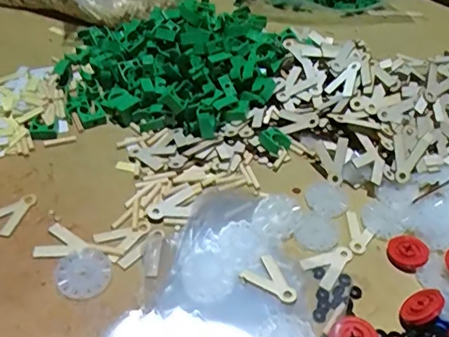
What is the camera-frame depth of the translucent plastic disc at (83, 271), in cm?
36.0
